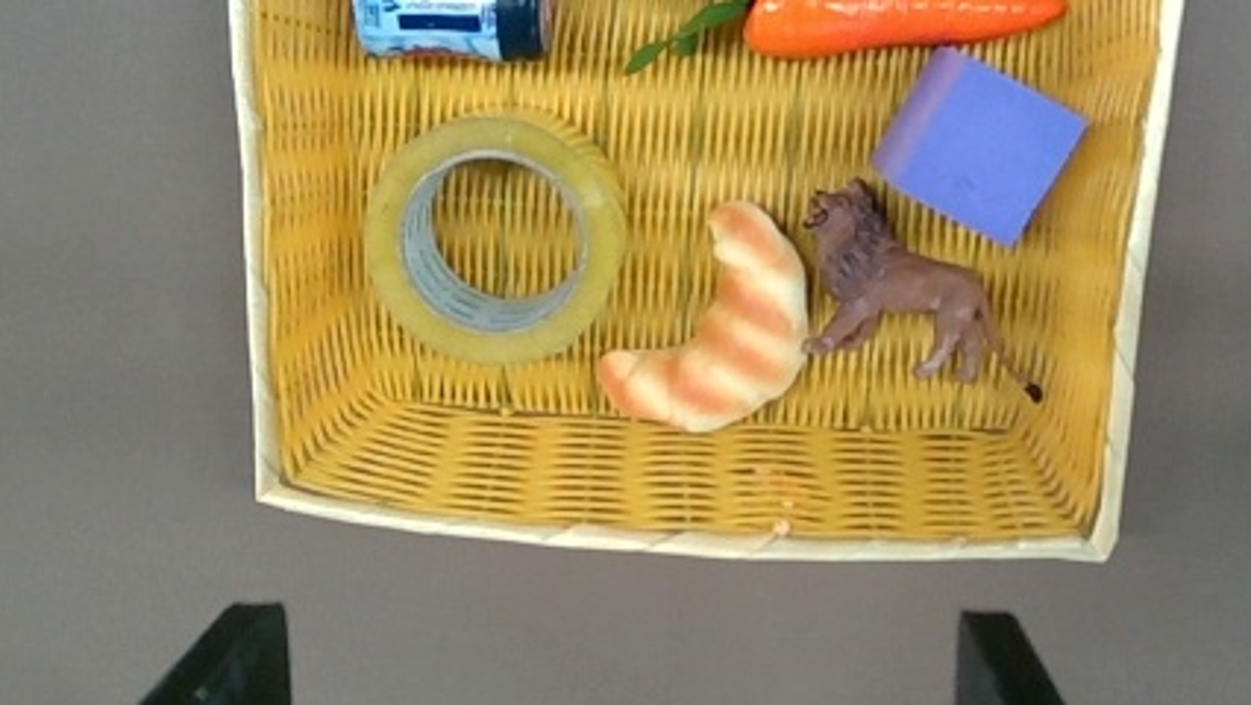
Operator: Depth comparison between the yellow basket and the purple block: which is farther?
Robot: yellow basket
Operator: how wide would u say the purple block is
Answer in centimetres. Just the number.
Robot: 7.0
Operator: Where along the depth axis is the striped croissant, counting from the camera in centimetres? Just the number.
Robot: 50.9
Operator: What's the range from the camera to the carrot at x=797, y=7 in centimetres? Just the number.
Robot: 48.1
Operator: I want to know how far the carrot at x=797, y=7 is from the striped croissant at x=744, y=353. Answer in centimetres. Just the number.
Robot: 15.4
